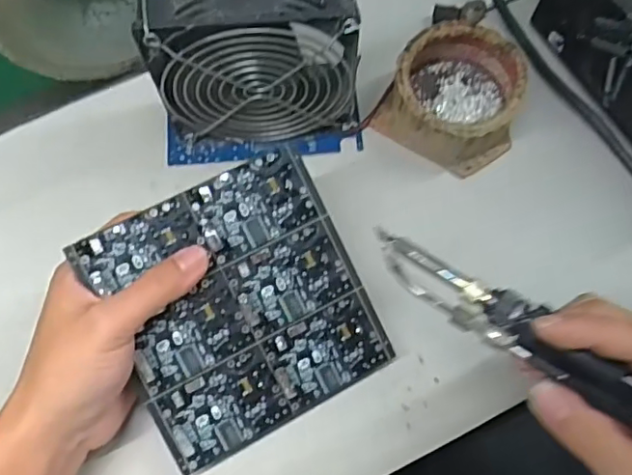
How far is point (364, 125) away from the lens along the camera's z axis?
41.6 centimetres

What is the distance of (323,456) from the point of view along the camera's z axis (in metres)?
0.352

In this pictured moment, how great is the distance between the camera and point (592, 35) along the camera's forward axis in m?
0.379

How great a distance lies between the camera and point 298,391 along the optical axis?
34.0 cm

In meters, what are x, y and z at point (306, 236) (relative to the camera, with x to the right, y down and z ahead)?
(-0.006, -0.001, 0.340)

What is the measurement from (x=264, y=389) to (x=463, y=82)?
0.253m

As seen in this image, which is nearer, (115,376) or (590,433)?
(590,433)

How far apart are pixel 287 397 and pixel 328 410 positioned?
1.33 inches

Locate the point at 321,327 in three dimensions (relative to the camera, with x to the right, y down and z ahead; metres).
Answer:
(0.003, 0.052, 0.342)

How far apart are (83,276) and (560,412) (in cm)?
24.5

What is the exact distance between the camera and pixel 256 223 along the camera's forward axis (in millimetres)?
333

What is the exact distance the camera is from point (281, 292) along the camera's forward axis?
337 mm

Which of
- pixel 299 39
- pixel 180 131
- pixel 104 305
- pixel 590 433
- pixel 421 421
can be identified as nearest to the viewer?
pixel 590 433

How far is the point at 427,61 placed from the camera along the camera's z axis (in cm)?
42.0

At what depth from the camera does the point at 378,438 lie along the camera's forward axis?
0.352 meters

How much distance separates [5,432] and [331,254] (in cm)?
18.9

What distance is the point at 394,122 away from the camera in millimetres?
415

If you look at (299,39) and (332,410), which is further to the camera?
(332,410)

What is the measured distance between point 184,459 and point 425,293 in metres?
0.163

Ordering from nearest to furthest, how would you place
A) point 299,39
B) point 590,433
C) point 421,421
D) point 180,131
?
point 590,433, point 299,39, point 421,421, point 180,131

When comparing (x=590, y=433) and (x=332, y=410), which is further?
(x=332, y=410)

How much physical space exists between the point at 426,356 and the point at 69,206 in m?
0.257

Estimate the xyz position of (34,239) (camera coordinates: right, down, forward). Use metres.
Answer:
(-0.187, 0.002, 0.392)
